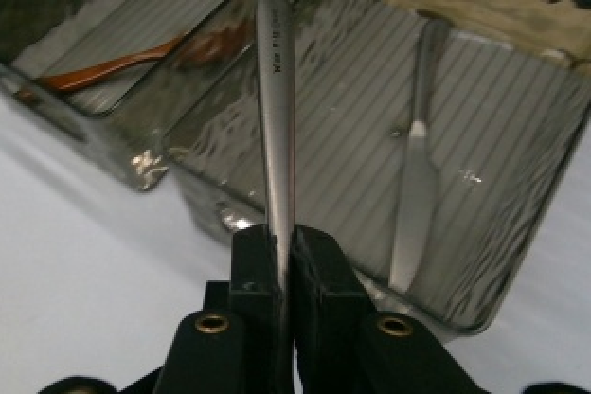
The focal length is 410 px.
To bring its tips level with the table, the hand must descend 12.1 centimetres.
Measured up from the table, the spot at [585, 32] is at 1.6 centimetres.
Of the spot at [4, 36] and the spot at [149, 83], the spot at [4, 36] is lower.
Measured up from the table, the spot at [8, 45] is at 1.8 centimetres.
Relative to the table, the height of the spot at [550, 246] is 0.0 centimetres.
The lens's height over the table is 22.6 centimetres.
